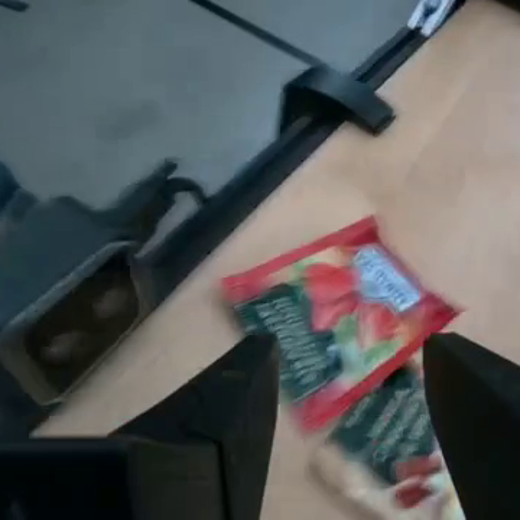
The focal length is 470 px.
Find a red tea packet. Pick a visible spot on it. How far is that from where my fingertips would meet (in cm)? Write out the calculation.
Where the fingertips would meet: at (351, 343), depth ~ 10.9 cm
Red tea packet: at (334, 296), depth ~ 18.7 cm
Ahead = object depth - fingertip depth = 18.7 - 10.9 = 7.8 cm
Right of the fingertips ~ 0.1 cm
Down from the fingertips ~ -0.5 cm
Straight-line distance = sqrt(ahead**2 + right**2 + down**2) = sqrt(7.8**2 + 0.1**2 + (-0.5)**2) = 7.8 cm
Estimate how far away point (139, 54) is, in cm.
153.2
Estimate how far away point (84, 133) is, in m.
1.276
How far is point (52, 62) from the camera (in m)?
1.422
